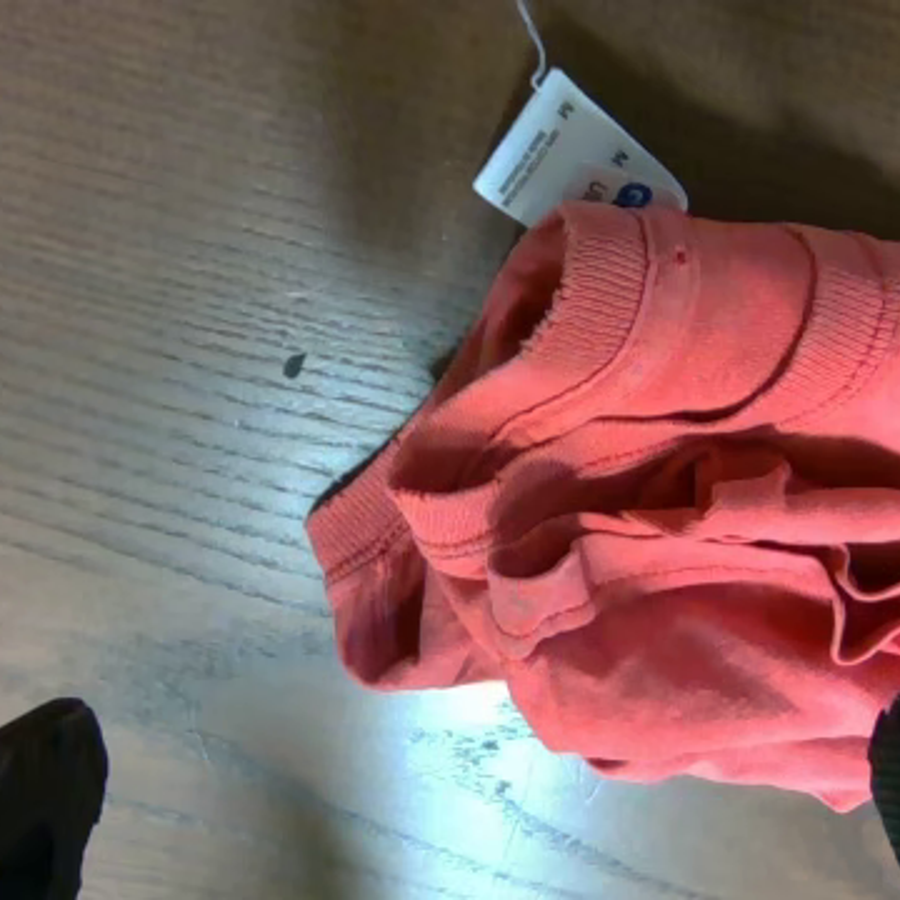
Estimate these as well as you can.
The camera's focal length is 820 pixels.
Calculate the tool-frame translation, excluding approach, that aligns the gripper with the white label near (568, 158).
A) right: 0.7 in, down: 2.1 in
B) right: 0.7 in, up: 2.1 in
B)
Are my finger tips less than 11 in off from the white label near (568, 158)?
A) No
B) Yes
B)
